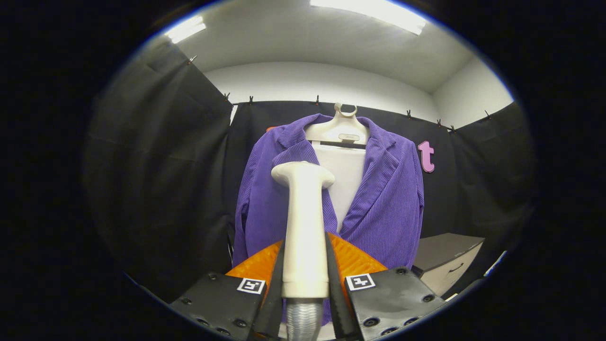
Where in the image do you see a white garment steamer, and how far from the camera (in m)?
[304, 222], 0.125 m

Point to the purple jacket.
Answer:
(378,199)

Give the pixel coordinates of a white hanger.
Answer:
[339,128]

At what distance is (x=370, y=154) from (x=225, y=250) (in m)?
1.131

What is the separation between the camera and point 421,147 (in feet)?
3.339

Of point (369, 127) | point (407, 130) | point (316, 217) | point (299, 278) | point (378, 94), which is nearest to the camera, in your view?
point (299, 278)

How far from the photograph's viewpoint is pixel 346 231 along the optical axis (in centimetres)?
26.2

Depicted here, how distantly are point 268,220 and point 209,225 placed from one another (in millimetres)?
804

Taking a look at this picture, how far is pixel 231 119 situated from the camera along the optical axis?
1.171 meters

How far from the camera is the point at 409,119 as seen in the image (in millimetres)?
1110

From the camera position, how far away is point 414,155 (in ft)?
1.072

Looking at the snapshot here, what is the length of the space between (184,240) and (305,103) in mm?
1418

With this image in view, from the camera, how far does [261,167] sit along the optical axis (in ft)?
1.040

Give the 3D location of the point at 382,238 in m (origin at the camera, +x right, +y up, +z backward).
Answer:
(0.150, -0.140, -0.258)

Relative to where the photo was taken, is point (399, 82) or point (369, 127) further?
point (399, 82)

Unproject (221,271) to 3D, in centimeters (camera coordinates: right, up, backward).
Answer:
(-60.8, -78.0, -77.8)

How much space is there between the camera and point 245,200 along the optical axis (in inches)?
11.06

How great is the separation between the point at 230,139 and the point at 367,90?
6.292 ft

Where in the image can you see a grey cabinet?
(445,260)

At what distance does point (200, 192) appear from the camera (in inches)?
30.17

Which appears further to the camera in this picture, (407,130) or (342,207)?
(407,130)
